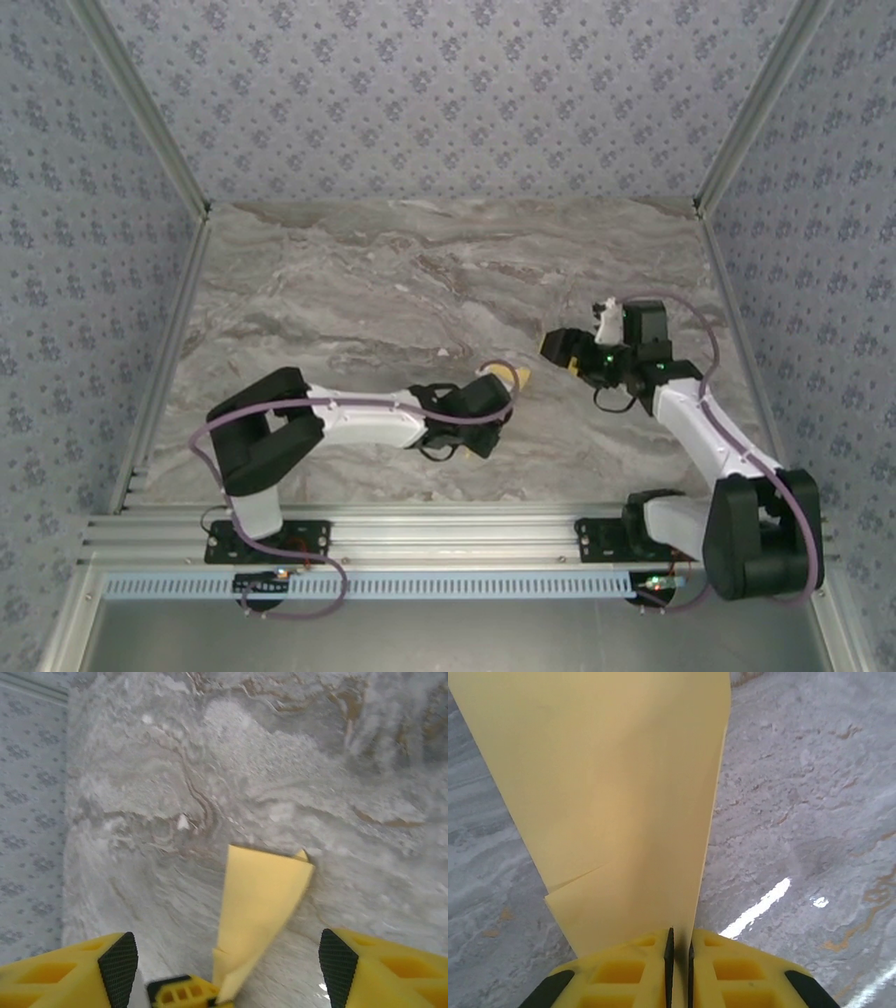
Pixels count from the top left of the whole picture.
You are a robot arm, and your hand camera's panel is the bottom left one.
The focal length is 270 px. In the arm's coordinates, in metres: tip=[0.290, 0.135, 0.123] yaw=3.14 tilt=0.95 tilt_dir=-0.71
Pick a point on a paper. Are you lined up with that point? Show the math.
Paper: at (262, 896)
Spot straight below the gripper: (358, 908)
Gap right in the image: about -0.075 m
Gap up in the image: about 0.004 m
Image right, in the arm's axes = (cos(yaw), sin(yaw)) = (cos(3.14), sin(3.14)) = (-1.000, 0.002)
Image up, in the arm's axes = (-sin(yaw), cos(yaw)) = (-0.002, -1.000)
Move = gap right * image right + gap up * image up = -0.075 * (-1.000, 0.002) + 0.004 * (-0.002, -1.000) = (0.075, -0.004) m
Target = tip + move = (0.290, 0.135) + (0.075, -0.004) = (0.365, 0.131) m
Length of the move = sqrt(0.075^2 + (-0.004)^2) = 0.075 m
Lined up (within 0.02 m)? 0.075 >= 0.02, so no
